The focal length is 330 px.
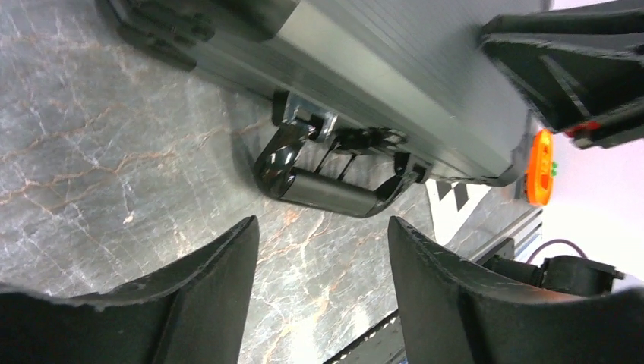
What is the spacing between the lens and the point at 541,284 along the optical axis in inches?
16.82

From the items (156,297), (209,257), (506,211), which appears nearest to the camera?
(156,297)

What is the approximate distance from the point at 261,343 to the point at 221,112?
0.162m

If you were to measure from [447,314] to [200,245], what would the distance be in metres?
0.161

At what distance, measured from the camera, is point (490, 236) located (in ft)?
1.699

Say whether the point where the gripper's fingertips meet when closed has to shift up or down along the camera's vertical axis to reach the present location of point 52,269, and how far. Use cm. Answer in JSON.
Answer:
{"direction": "down", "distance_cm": 2.2}

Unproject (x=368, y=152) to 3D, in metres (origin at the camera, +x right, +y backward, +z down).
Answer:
(0.030, -0.235, -0.022)

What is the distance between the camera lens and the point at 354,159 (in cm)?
28.4

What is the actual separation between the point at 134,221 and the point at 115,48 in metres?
0.088

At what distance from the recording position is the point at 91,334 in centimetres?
4.7

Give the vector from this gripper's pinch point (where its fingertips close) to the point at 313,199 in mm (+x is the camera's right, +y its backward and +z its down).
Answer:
(-8, -82, -7)

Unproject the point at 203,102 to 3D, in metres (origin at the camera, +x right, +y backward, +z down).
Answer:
(-0.073, -0.193, -0.047)

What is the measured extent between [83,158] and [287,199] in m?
0.114

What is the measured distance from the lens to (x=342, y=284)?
28.8cm

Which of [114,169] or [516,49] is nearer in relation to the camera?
[114,169]

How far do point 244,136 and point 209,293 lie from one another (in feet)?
0.472

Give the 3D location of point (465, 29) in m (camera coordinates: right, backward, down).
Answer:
(0.083, -0.196, -0.092)

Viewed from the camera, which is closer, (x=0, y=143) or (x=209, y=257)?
(x=209, y=257)

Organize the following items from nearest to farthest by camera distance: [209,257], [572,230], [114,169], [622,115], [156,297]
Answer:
[156,297], [209,257], [114,169], [622,115], [572,230]

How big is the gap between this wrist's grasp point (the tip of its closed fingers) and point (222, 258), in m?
0.061

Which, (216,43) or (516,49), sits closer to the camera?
(216,43)

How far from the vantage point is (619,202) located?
0.618 m

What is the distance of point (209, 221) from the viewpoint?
20.1 cm

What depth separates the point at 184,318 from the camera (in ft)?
0.228

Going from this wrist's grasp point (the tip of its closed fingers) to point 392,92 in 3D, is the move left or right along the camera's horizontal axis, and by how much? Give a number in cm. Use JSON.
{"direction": "right", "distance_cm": 3.4}

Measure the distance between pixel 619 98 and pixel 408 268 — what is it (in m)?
0.182

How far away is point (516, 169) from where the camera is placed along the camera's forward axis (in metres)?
0.280
